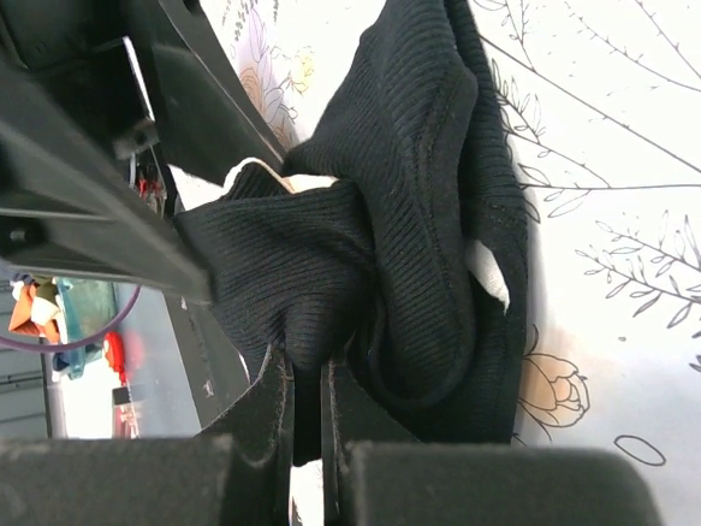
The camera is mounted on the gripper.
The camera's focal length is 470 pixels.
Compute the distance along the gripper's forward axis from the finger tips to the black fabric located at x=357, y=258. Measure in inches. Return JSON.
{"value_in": 0.3}
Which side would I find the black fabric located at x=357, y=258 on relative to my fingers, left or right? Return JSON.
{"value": "right"}
